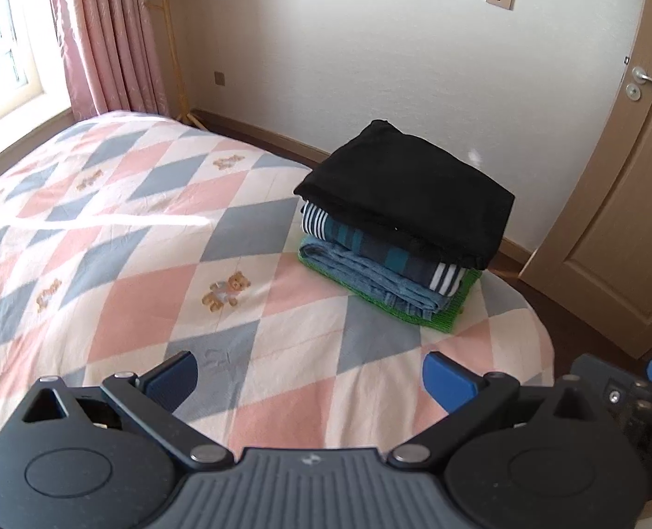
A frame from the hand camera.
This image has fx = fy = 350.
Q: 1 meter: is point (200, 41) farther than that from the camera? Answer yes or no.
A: yes
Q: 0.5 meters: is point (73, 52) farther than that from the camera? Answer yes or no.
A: yes
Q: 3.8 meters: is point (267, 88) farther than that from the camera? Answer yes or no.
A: no
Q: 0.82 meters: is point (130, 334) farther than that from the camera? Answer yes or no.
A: no
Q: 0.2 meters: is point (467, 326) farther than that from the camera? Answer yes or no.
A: yes
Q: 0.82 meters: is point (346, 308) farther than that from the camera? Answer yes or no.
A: no
